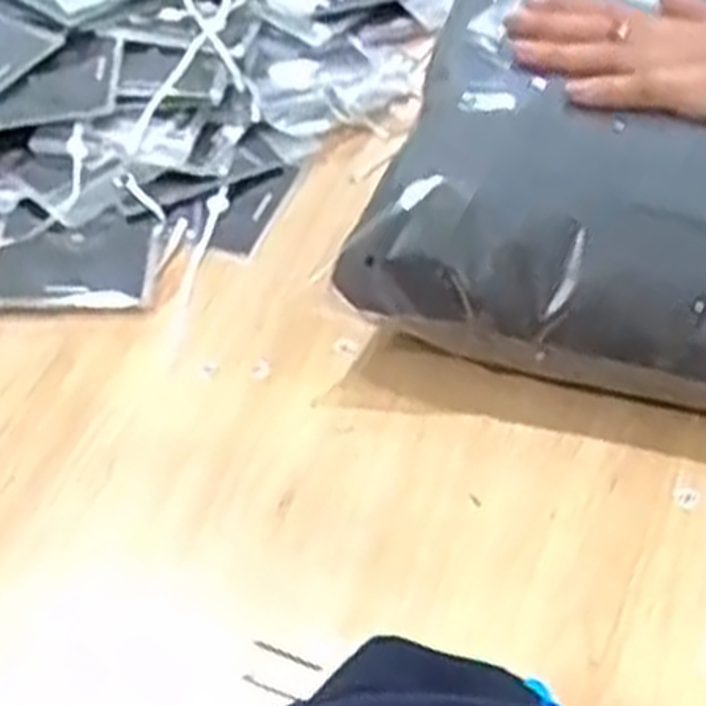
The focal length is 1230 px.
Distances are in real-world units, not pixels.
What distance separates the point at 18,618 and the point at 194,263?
0.727 ft

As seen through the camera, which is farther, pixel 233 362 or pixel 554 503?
pixel 233 362

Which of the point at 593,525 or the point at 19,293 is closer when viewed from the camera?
the point at 593,525

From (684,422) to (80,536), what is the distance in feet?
0.93

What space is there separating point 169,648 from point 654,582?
0.684 feet

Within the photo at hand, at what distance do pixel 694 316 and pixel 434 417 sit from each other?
130mm

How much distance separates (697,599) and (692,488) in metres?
0.06

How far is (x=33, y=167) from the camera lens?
67.9cm

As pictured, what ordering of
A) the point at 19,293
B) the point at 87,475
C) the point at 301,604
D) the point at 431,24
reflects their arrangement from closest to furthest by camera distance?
1. the point at 301,604
2. the point at 87,475
3. the point at 19,293
4. the point at 431,24

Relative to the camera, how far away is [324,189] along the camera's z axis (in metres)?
0.70

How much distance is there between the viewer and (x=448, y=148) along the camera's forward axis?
590 millimetres

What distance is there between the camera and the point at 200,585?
0.52 metres

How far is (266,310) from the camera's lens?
2.088ft

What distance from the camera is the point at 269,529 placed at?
54.2cm

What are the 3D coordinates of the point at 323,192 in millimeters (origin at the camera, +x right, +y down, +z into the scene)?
(-17, -90, 702)

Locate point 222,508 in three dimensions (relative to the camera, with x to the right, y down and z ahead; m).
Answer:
(-0.059, 0.071, 0.552)

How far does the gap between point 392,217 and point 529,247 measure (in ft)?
0.22

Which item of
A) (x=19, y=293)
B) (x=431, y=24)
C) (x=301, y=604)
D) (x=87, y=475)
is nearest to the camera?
(x=301, y=604)

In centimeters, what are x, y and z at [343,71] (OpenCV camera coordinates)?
(-0.6, -17.1, 76.6)

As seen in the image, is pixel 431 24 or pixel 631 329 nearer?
pixel 631 329

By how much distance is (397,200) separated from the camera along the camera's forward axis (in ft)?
1.87

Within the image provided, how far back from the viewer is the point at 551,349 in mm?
557

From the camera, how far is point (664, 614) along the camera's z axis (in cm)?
51.1
